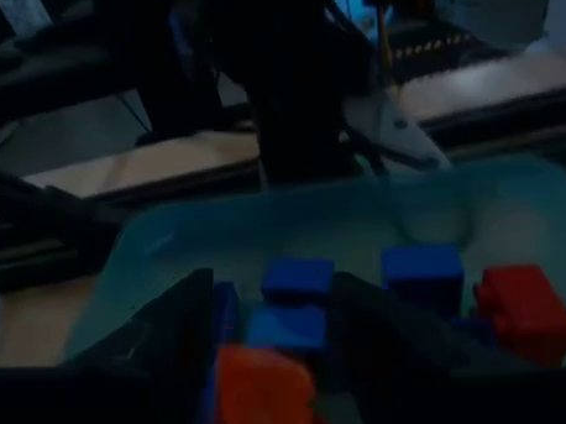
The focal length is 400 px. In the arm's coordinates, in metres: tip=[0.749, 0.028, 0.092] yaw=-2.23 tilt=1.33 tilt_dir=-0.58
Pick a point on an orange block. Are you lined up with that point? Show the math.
Orange block: pixel (263, 388)
Spot straight below the gripper: (300, 366)
Offset right in the image ≈ -0.013 m
Offset up in the image ≈ -0.005 m
Image right, in the arm's axes = (cos(yaw), sin(yaw)) = (cos(-2.23), sin(-2.23)) = (-0.612, -0.790)
Image up, in the arm's axes = (-sin(yaw), cos(yaw)) = (0.790, -0.612)
Move = offset right × image right + offset up × image up = -0.013 × (-0.612, -0.790) + (-0.005) × (0.790, -0.612) = (0.004, 0.013) m
New position = tip + move = (0.749, 0.028) + (0.004, 0.013) = (0.753, 0.041) m
Distance to move = √(0.004² + 0.013²) = 0.014 m
Lined up (within 0.02 m)? 0.014 < 0.02, so yes
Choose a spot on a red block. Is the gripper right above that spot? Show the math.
Red block: pixel (524, 307)
Spot straight below the gripper: (300, 366)
Offset right in the image ≈ 0.082 m
Offset up in the image ≈ 0.022 m
Image right, in the arm's axes = (cos(yaw), sin(yaw)) = (cos(-2.23), sin(-2.23)) = (-0.612, -0.790)
Image up, in the arm's axes = (-sin(yaw), cos(yaw)) = (0.790, -0.612)
Move = offset right × image right + offset up × image up = 0.082 × (-0.612, -0.790) + 0.022 × (0.790, -0.612) = (-0.033, -0.078) m
New position = tip + move = (0.749, 0.028) + (-0.033, -0.078) = (0.716, -0.050) m
Distance to move = √((-0.033)² + (-0.078)²) = 0.085 m
Lined up (within 0.02 m)? 0.085 ≥ 0.02, so no
